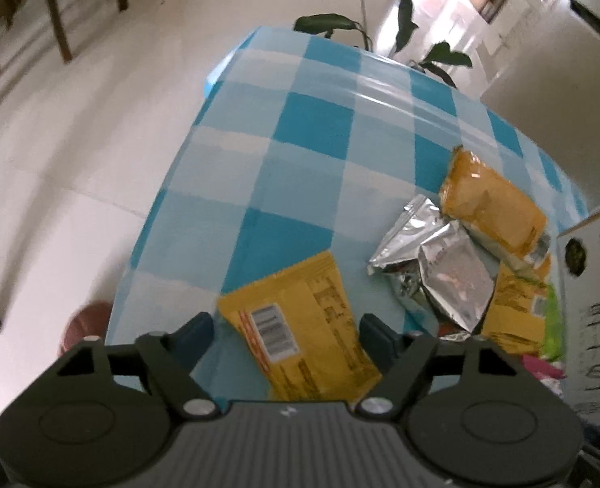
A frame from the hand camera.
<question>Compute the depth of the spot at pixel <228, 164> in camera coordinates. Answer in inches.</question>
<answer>7.4 inches, roughly.</answer>
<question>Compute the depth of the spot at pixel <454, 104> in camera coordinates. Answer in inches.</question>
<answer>10.6 inches, roughly.</answer>
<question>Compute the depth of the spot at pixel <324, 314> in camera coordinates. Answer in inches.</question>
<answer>5.7 inches, roughly.</answer>
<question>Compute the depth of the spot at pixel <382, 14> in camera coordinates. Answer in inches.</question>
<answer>40.9 inches, roughly.</answer>
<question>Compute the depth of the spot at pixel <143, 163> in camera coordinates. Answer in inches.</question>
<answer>19.2 inches, roughly.</answer>
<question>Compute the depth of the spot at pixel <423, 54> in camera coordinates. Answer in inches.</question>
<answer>38.8 inches, roughly.</answer>
